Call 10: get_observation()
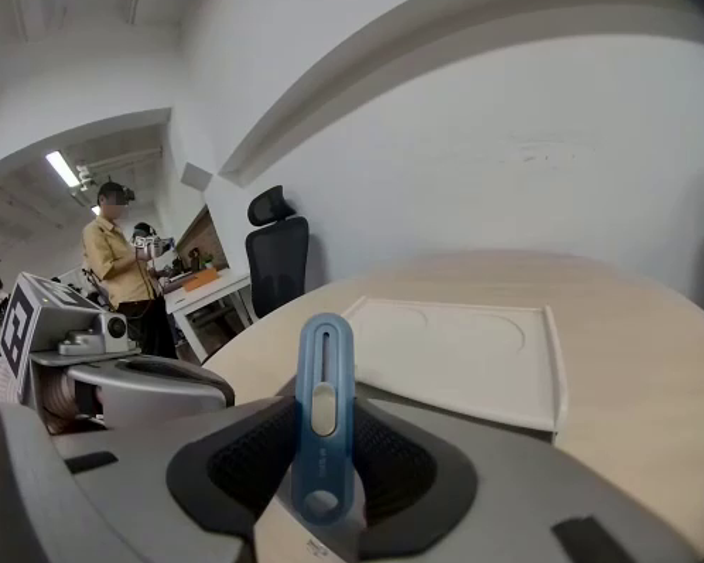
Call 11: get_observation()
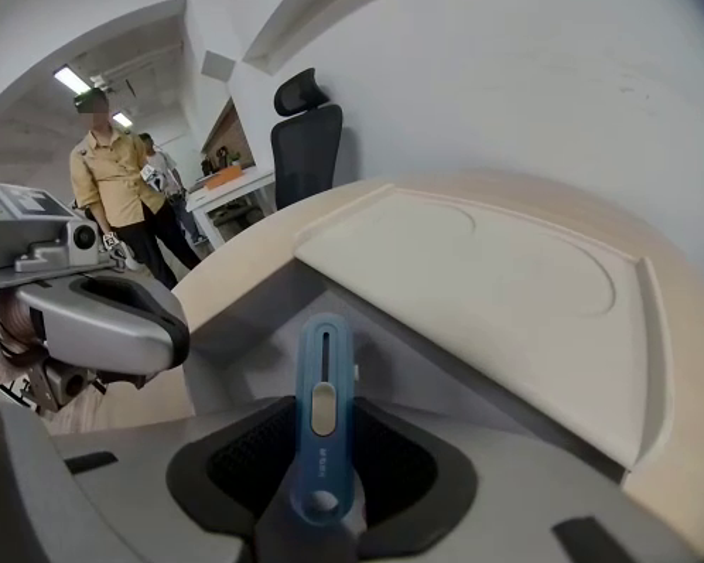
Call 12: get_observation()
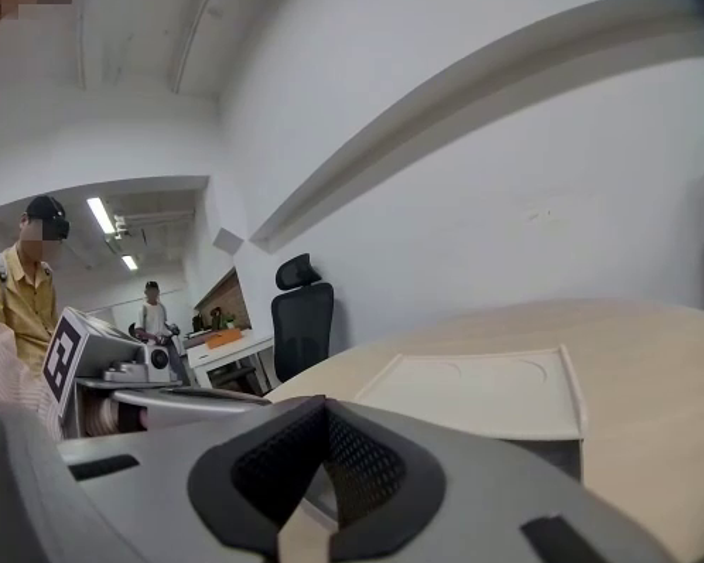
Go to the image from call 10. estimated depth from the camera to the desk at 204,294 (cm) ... 106
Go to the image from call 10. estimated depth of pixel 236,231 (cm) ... 140
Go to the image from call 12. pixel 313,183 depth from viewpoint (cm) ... 97
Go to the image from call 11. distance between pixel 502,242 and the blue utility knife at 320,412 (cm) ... 16
